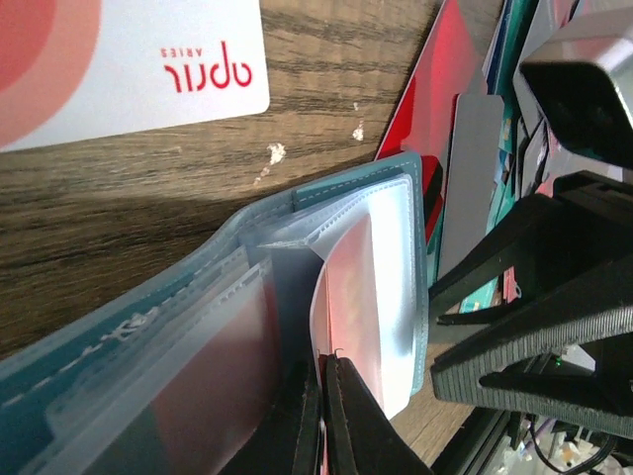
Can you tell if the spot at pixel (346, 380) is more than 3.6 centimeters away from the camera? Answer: yes
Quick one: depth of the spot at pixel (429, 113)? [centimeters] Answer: 14.2 centimeters
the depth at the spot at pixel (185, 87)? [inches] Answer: 2.9 inches
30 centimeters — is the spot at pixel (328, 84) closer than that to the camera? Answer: yes
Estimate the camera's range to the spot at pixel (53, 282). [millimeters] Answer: 64 millimeters
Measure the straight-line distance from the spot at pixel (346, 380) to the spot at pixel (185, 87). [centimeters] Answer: 6.6 centimeters
